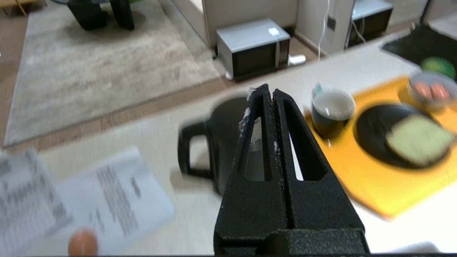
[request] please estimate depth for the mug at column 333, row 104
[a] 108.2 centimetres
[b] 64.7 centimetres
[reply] b
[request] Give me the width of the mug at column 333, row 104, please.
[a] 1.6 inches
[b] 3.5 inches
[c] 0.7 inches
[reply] b
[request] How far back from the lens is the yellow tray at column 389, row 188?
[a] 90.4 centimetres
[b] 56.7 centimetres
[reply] b
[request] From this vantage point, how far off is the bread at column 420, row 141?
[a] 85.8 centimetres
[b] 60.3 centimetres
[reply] b
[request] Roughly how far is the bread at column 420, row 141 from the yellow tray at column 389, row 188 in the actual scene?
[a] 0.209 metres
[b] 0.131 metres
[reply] b
